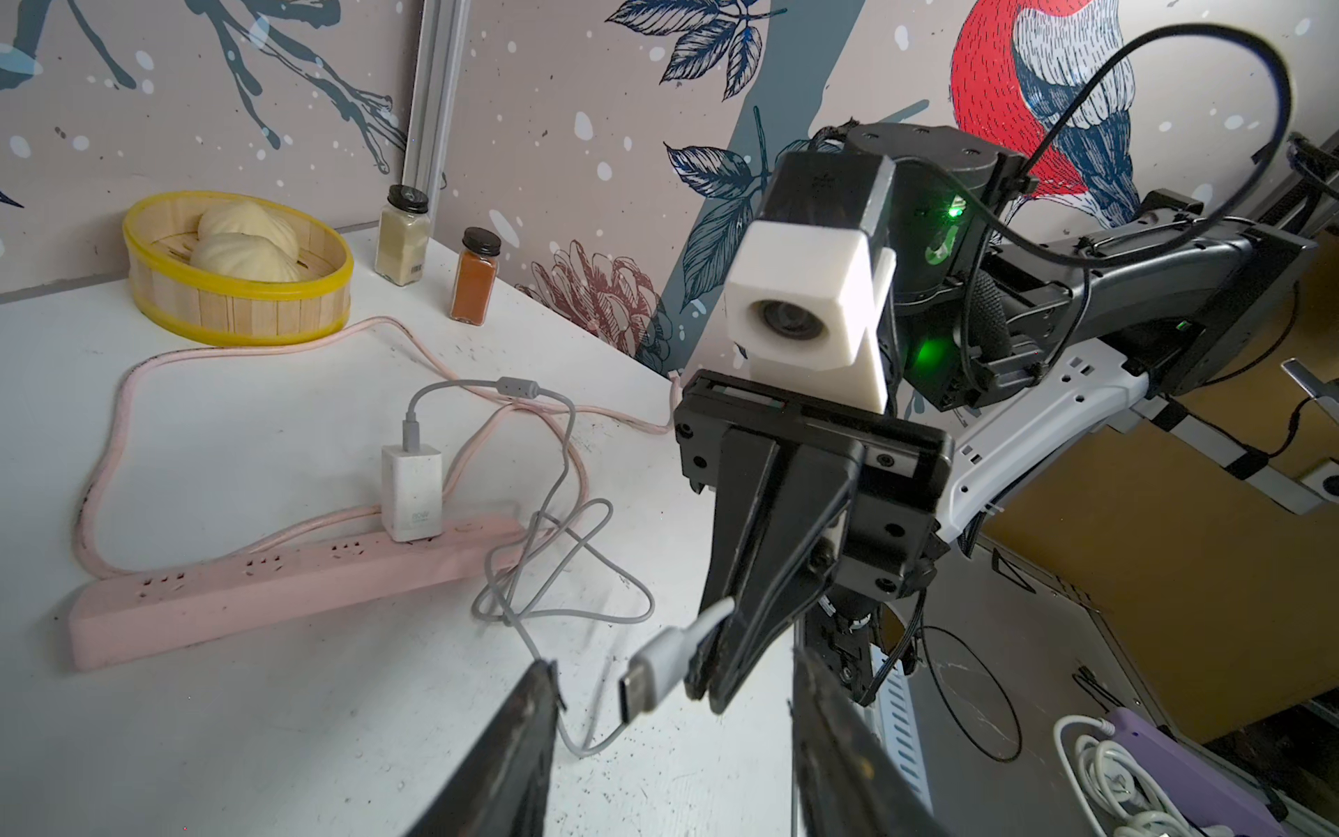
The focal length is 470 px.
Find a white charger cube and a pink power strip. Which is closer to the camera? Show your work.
White charger cube: pixel (411, 472), depth ~ 32.1 cm
Pink power strip: pixel (141, 614), depth ~ 23.7 cm
Comparison: 23.7 < 32.1
Closer: pink power strip
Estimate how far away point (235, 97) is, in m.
0.506
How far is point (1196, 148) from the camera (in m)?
0.529
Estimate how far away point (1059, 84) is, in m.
0.535
